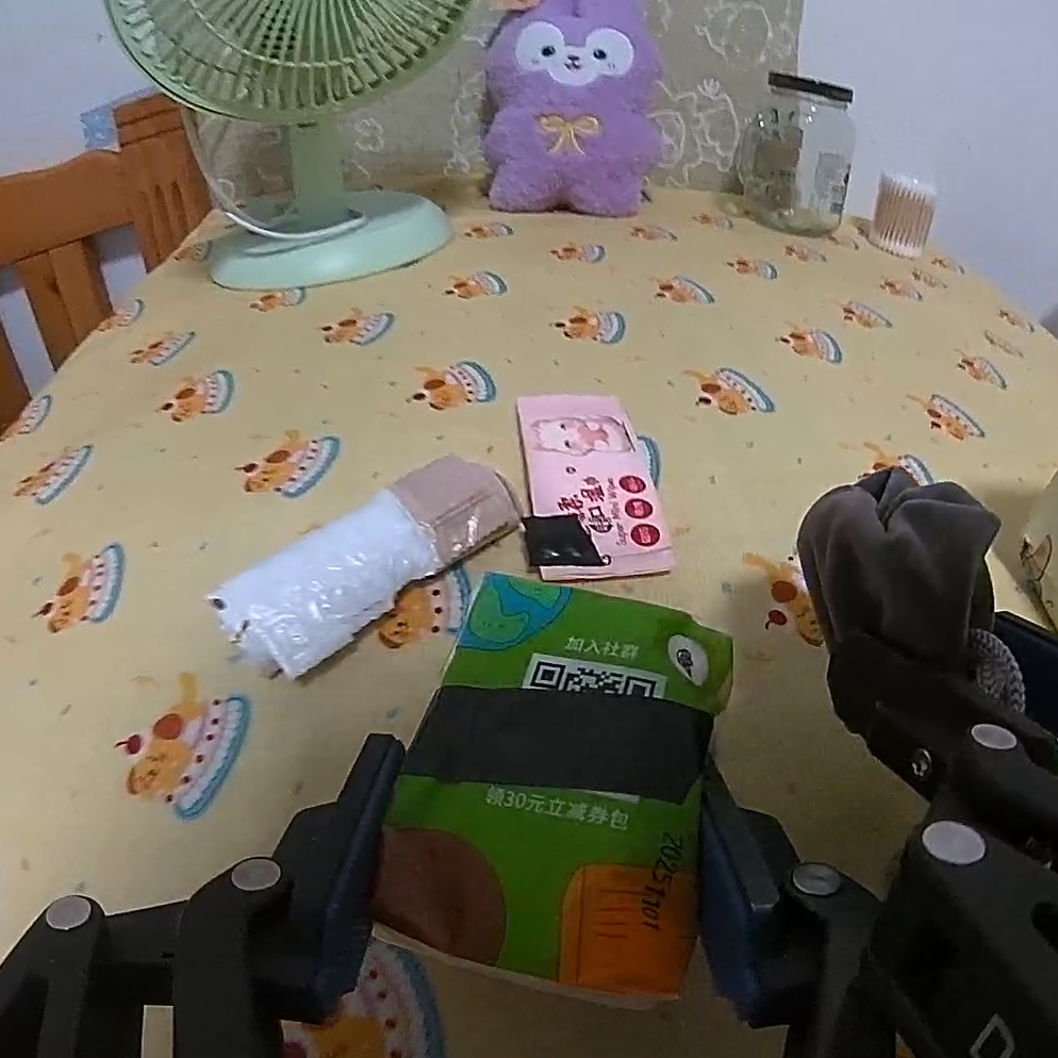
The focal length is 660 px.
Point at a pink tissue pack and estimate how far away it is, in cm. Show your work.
Location: (591, 498)
Edge pixels: (526, 493), (651, 478)
Apparent size = √((651 − 526)² + (493 − 478)²) = 126 px
True size ≈ 4.1 cm
Distance from the camera = focal length × true size ÷ apparent size = 660 × 4.1 ÷ 126 = 21.5 cm
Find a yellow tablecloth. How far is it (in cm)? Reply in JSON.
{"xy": [629, 348], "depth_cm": 29.4}
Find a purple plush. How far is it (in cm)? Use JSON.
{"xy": [572, 103], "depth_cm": 39.6}
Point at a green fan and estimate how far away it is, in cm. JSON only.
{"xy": [309, 51], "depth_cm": 23.1}
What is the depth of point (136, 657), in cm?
16.9
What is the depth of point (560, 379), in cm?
27.2
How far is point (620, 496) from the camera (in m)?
0.203
